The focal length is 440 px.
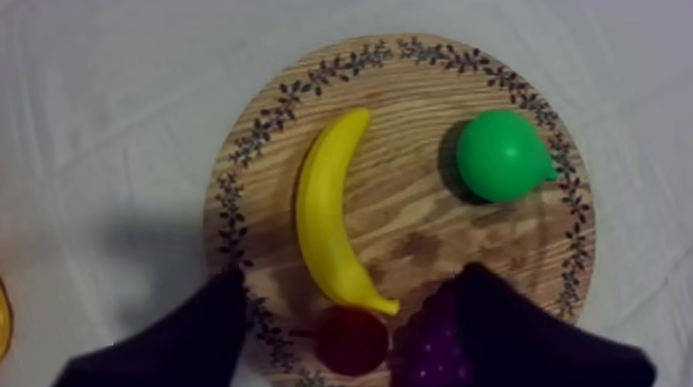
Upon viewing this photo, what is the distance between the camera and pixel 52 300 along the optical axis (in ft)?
1.028

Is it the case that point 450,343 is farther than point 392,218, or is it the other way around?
point 392,218

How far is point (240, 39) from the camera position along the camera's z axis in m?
0.363

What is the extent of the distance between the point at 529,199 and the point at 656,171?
0.168 metres

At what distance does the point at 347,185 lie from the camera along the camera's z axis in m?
0.349

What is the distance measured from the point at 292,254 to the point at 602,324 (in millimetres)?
290

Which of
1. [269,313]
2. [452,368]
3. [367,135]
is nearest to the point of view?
[452,368]

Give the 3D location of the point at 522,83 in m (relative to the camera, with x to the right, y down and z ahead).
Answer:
(0.163, -0.102, 0.369)

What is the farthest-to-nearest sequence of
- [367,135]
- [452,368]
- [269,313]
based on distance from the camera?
[367,135]
[269,313]
[452,368]

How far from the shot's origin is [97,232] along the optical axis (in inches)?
12.87

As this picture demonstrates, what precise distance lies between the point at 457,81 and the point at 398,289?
188 millimetres

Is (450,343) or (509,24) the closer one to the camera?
(450,343)

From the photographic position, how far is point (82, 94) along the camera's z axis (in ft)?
1.127

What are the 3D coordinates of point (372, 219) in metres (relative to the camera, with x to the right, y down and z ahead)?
(0.021, 0.021, 0.346)

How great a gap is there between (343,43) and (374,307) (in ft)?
0.723

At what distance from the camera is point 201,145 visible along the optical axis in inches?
13.60

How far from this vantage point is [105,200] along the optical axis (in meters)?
0.332

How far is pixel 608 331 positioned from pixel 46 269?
1.702 feet

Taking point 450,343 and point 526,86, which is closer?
point 450,343

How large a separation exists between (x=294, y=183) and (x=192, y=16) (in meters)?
0.190

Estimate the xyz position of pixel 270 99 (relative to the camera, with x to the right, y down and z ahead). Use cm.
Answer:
(-6.2, -7.7, 34.4)

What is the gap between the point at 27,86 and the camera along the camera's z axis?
340 mm

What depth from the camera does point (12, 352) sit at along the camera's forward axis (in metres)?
0.300
